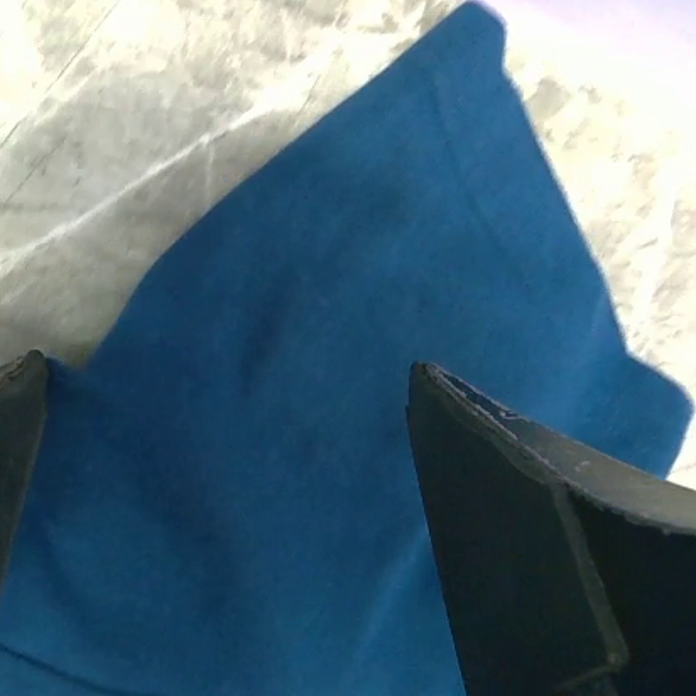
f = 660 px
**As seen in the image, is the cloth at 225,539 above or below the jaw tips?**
below

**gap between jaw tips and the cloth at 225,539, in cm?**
5.4

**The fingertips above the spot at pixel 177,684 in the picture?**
yes

